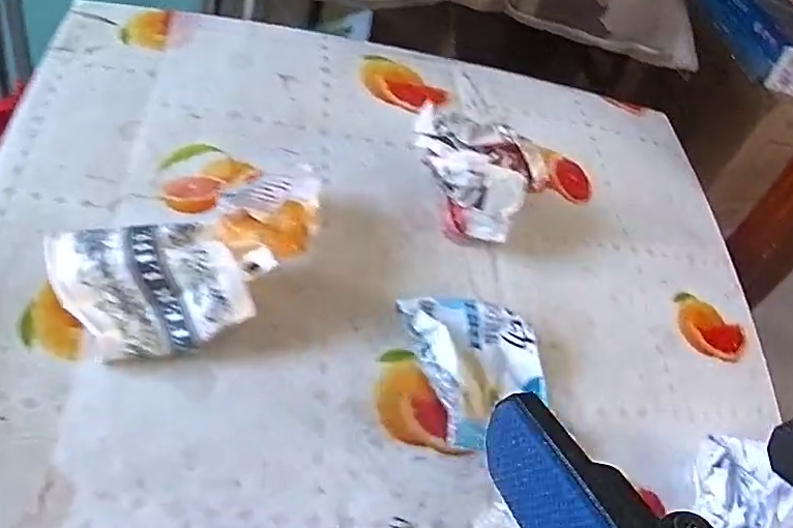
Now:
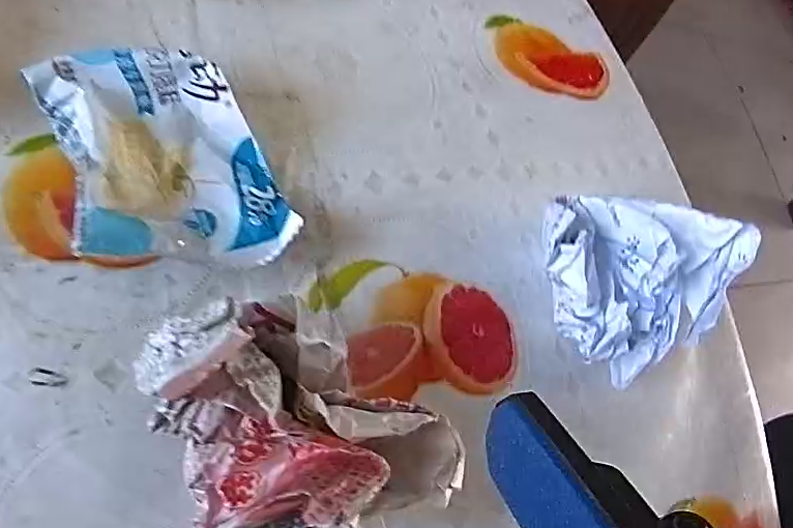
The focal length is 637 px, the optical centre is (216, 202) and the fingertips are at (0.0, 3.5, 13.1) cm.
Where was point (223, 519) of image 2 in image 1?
out of view
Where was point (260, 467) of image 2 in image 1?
out of view
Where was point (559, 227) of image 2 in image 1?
[714, 456]
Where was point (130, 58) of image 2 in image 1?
[475, 308]
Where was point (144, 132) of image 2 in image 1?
[474, 361]
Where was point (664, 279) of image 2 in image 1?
[767, 494]
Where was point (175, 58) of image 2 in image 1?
[503, 314]
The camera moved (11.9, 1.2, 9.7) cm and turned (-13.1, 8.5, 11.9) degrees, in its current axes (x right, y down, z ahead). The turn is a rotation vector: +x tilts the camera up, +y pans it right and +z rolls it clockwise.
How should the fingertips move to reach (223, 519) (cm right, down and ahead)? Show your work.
Match in image 1: out of view, so can't triangulate
Depth: about 14.9 cm
Right of the camera: about 0.2 cm
Down from the camera: about 8.1 cm
From the fingertips = (right, down, depth) - fingertips = (0.2, 8.1, 14.9) - (0.0, 3.5, 13.1) = (0.2, 4.6, 1.8) cm
Would closing now pinch that exact spot? no
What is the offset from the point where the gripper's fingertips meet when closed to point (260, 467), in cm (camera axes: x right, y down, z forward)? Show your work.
Match in image 1: out of view, so can't triangulate
Depth: about 15.2 cm
Right of the camera: about 1.1 cm
Down from the camera: about 6.7 cm
From the fingertips = (right, down, depth) - fingertips = (1.1, 6.7, 15.2) - (0.0, 3.5, 13.1) = (1.1, 3.2, 2.1) cm
Would closing now pinch that exact spot? no
